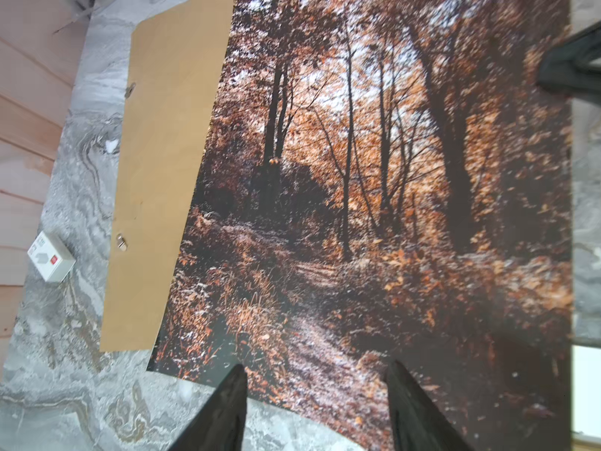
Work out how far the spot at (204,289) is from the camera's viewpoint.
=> Roughly 0.246 metres.
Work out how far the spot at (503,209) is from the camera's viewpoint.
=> Roughly 0.129 metres.
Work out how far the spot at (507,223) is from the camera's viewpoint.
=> Roughly 0.136 metres.
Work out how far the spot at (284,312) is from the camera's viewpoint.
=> Roughly 0.207 metres.
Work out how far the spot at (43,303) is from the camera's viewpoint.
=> Roughly 0.319 metres.
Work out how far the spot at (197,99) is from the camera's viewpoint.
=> Roughly 0.310 metres.
